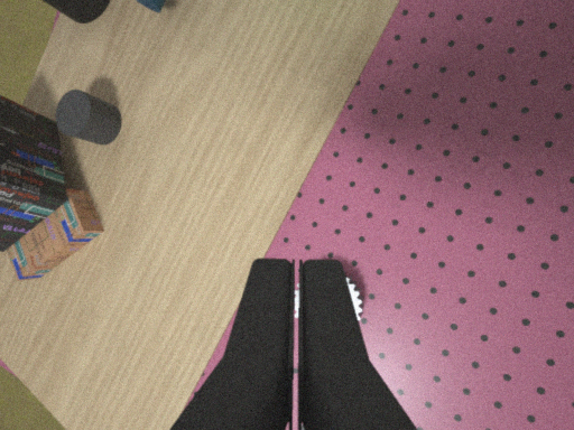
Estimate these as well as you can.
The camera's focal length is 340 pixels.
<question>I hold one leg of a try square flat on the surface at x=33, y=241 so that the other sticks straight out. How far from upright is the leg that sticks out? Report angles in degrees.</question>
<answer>0 degrees</answer>
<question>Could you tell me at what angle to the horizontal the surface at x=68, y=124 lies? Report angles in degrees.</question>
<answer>0 degrees</answer>
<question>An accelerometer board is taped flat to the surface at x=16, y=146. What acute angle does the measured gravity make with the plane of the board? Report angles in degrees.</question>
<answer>0 degrees</answer>
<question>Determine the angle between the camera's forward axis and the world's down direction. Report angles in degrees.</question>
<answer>19 degrees</answer>
